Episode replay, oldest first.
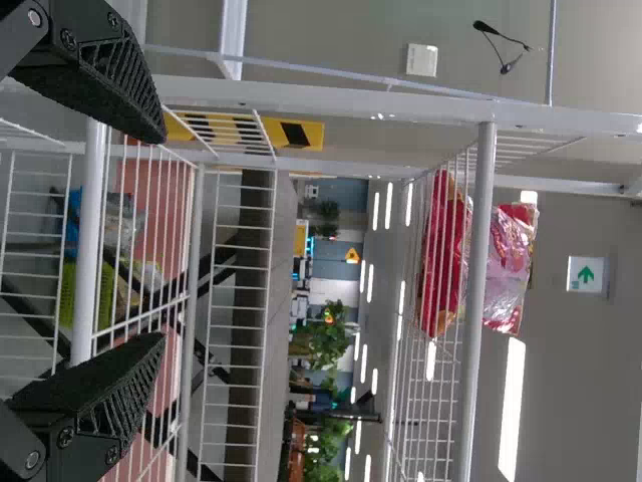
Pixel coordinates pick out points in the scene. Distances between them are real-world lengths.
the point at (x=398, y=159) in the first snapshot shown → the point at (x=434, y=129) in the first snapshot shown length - 0.18 m
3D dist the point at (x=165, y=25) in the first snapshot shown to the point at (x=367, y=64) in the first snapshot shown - 0.81 m
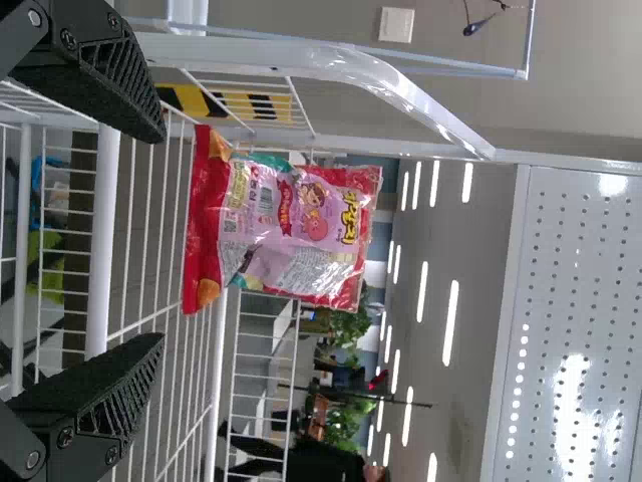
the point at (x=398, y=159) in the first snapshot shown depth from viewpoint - 1.60 m
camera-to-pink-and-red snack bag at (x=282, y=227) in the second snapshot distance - 0.38 m
